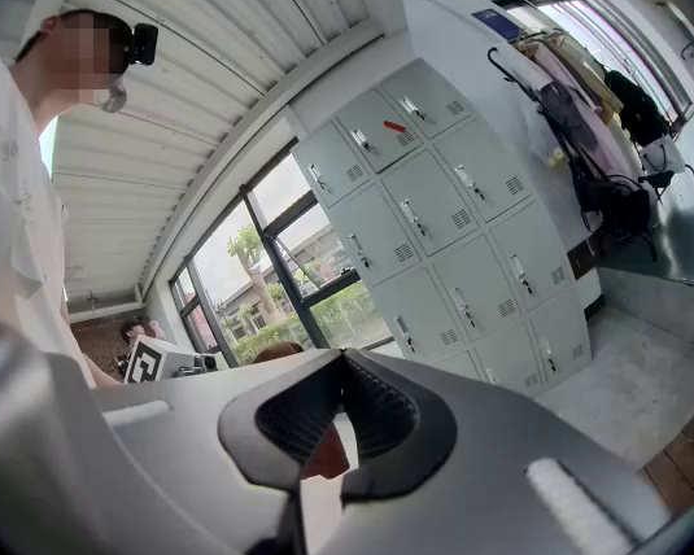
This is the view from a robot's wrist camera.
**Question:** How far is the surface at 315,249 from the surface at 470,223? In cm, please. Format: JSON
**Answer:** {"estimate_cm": 143.7}

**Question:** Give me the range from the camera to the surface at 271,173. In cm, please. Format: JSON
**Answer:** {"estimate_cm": 201.7}

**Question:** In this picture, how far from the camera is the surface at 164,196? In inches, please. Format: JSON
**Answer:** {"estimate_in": 70.5}

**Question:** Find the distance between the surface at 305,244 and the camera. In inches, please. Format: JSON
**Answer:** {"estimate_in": 76.2}

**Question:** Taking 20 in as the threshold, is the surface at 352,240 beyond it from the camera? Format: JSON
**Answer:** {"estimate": true}

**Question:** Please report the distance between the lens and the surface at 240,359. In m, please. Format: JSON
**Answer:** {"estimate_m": 2.718}

